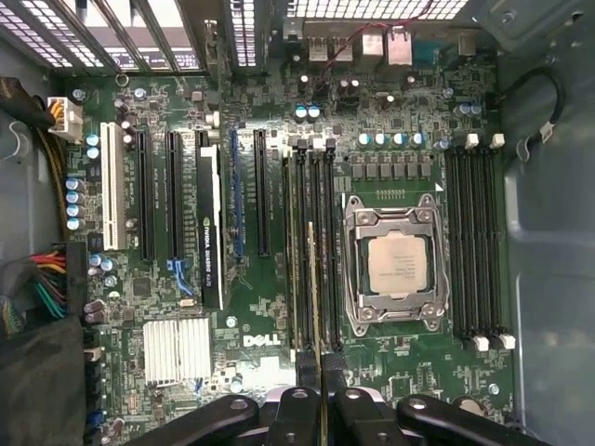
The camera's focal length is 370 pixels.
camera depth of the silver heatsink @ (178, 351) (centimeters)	25
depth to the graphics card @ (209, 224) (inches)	8
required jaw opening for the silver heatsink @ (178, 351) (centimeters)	4
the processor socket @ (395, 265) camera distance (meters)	0.27
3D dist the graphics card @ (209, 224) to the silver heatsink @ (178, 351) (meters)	0.11
